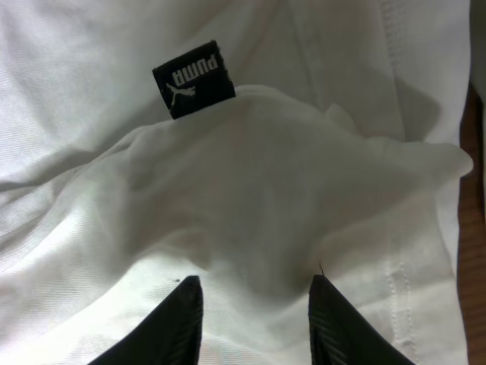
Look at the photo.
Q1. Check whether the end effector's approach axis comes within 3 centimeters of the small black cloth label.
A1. no

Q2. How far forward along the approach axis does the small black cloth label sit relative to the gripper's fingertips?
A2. around 2.6 centimeters

